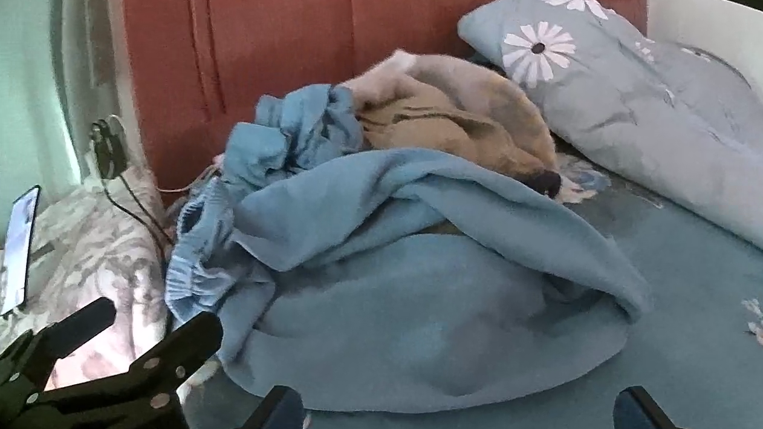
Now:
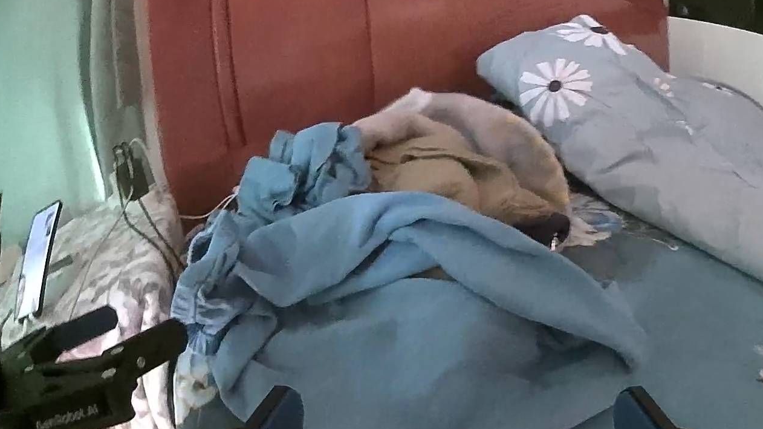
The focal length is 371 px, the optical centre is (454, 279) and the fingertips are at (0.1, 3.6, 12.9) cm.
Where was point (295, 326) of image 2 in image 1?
[297, 290]
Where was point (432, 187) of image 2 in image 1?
[431, 144]
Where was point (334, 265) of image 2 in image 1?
[336, 225]
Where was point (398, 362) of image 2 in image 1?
[408, 319]
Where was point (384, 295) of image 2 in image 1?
[389, 253]
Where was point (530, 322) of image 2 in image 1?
[540, 273]
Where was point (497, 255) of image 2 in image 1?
[506, 209]
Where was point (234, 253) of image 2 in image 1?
[230, 219]
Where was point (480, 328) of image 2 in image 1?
[491, 281]
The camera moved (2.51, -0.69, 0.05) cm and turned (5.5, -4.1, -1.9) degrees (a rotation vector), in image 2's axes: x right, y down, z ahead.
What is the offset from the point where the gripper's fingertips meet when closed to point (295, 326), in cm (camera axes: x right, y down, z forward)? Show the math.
Match in image 1: (297, 290)
Lens distortion: small
Corrected for the turn = (297, 290) rotated by (-5.5, 4.1, 1.9) degrees = (326, 320)
Parallax in x = 326 − 295 = 31 px
Pixels from centre = 326 − 454 = -128 px
Depth = (focal length × move right − pixels from centre × move ahead) ÷ parallax = (371 × 2.51 − (-128) × 0.05) ÷ 31 = (931.21 − (-6.4)) ÷ 31 = 937.61 ÷ 31 = 30.2 cm
Right of the camera ≈ -13.9 cm
Down from the camera ≈ 4.1 cm
From the fingertips = (right, down, depth) − fingertips = (-13.9, 4.1, 30.2) − (0.1, 3.6, 12.9) = (-14.0, 0.5, 17.3) cm
Would the fingertips close on that exact spot? no
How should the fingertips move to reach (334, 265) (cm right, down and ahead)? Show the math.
Match in image 1: (336, 225)
Lens distortion: small
Corrected for the turn = (336, 225) rotated by (-5.5, 4.1, 1.9) degrees = (367, 258)
Parallax in x = 367 − 334 = 33 px
Pixels from centre = 367 − 454 = -87 px
Depth = (focal length × move right − pixels from centre × move ahead) ÷ parallax = (371 × 2.51 − (-87) × 0.05) ÷ 33 = (931.21 − (-4.35)) ÷ 33 = 935.56 ÷ 33 = 28.4 cm
Right of the camera ≈ -9.5 cm
Down from the camera ≈ -1.1 cm
From the fingertips = (right, down, depth) − fingertips = (-9.5, -1.1, 28.4) − (0.1, 3.6, 12.9) = (-9.6, -4.7, 15.5) cm
Would the fingertips close on that exact spot? no
